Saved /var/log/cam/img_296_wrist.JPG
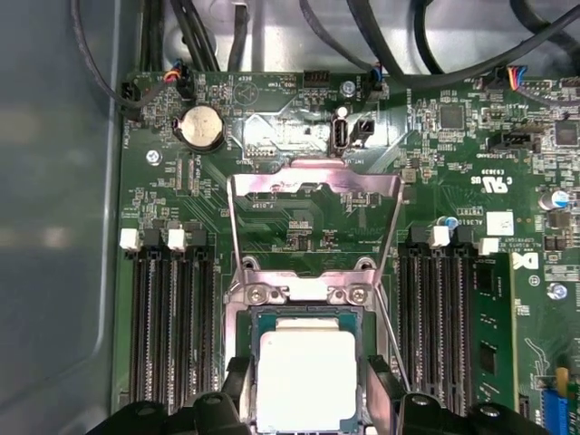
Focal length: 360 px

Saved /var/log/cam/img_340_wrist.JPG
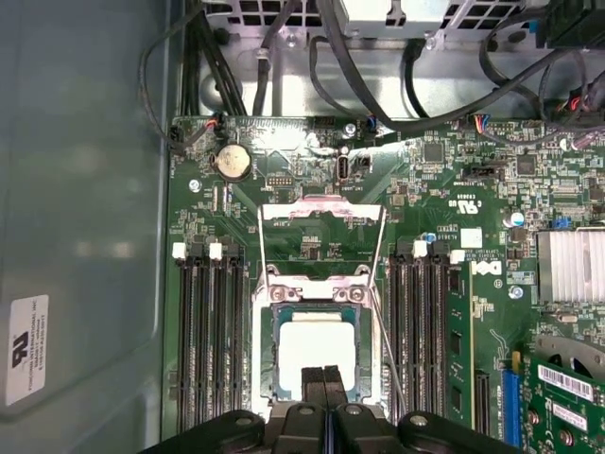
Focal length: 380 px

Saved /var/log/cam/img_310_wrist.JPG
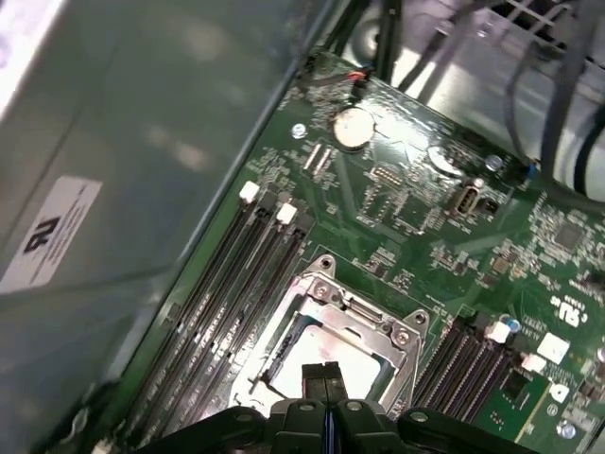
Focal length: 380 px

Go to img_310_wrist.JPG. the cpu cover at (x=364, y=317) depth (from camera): 19 centimeters
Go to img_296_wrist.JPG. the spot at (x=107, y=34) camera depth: 16 centimeters
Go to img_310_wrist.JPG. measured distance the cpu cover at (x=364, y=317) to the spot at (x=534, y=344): 9 centimeters
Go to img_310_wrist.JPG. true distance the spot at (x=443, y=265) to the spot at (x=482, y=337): 4 centimeters
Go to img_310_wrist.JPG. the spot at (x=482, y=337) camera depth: 18 centimeters
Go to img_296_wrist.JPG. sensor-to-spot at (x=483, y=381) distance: 15 centimeters
